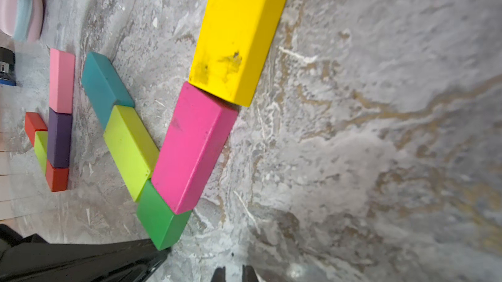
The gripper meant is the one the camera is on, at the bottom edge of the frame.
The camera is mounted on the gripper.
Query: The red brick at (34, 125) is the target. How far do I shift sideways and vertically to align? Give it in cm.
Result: left by 28.9; up by 0.0
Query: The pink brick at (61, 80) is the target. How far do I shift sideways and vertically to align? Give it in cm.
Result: left by 18.9; up by 6.2
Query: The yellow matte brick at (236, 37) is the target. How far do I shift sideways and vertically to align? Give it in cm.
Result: left by 0.1; up by 9.2
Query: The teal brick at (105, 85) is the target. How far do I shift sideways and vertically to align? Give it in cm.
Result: left by 9.8; up by 6.7
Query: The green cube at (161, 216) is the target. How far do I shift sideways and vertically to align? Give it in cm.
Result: left by 4.5; up by 0.6
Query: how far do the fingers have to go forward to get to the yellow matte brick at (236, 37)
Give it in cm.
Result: 3.4
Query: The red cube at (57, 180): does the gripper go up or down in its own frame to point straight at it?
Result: down
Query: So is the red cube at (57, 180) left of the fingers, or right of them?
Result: left
